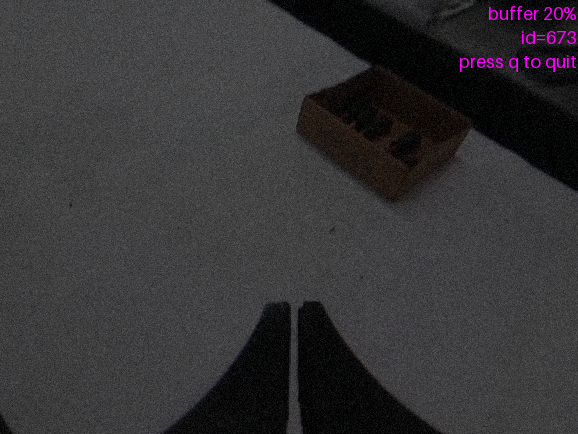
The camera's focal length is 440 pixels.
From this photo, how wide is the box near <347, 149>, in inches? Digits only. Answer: 6.5
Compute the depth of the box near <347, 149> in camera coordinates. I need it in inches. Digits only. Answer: 19.0
